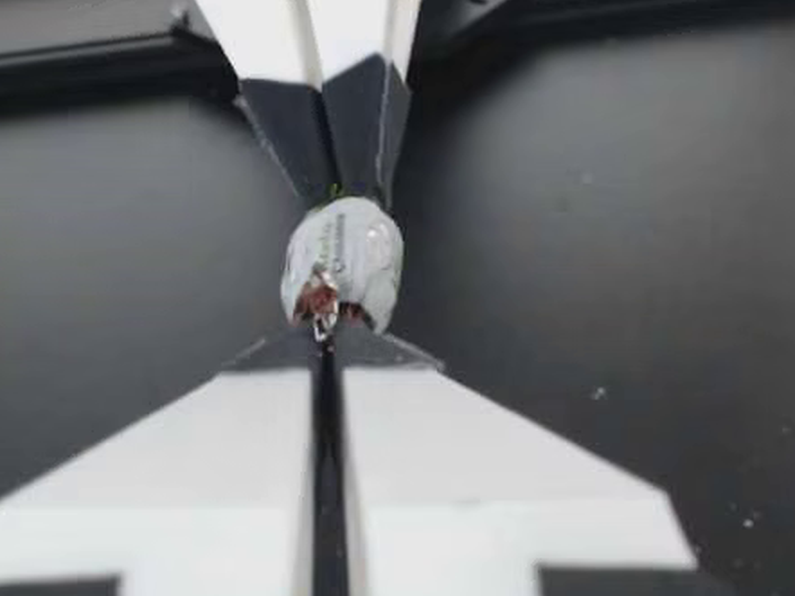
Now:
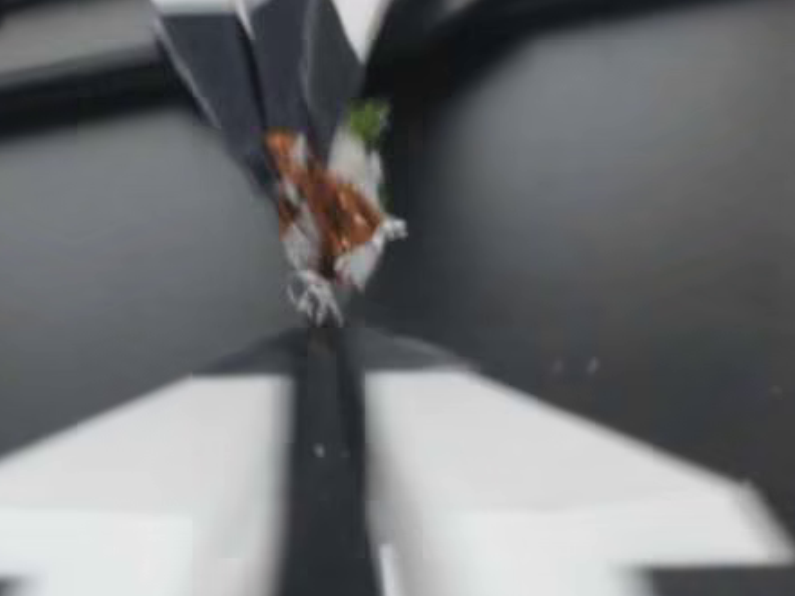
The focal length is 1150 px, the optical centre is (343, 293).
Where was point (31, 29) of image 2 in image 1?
[39, 8]
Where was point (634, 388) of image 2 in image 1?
[634, 407]
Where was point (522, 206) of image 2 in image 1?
[528, 218]
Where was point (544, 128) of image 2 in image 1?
[552, 142]
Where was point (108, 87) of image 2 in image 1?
[116, 72]
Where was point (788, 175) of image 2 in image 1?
[793, 204]
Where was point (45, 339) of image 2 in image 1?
[46, 323]
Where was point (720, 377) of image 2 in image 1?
[719, 402]
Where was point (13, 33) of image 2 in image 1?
[20, 10]
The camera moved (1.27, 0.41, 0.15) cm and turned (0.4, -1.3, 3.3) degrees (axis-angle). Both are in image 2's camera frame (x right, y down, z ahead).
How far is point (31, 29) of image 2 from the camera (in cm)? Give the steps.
In image 1: (39, 8)
Lens distortion: small
Without the rotation = (39, 8) rotated by (-0.4, 1.3, -3.3) degrees = (52, 35)
Shift in x = 52 - 31 = 21 px
Pixels from centre = 52 - 343 = -291 px
Depth = (focal length * move right - pixels from centre * move ahead) / shift = (1150 * 1.27 - (-291) * 0.15) / 21 = (1460.5 - (-43.65)) / 21 = 1504.15 / 21 = 71.6 cm
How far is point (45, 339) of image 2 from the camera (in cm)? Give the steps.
In image 1: (46, 323)
Lens distortion: small
Without the rotation = (46, 323) rotated by (-0.4, 1.3, -3.3) degrees = (76, 347)
Shift in x = 76 - 45 = 31 px
Pixels from centre = 76 - 343 = -267 px
Depth = (focal length * move right - pixels from centre * move ahead) / shift = (1150 * 1.27 - (-267) * 0.15) / 31 = (1460.5 - (-40.05)) / 31 = 1500.55 / 31 = 48.4 cm
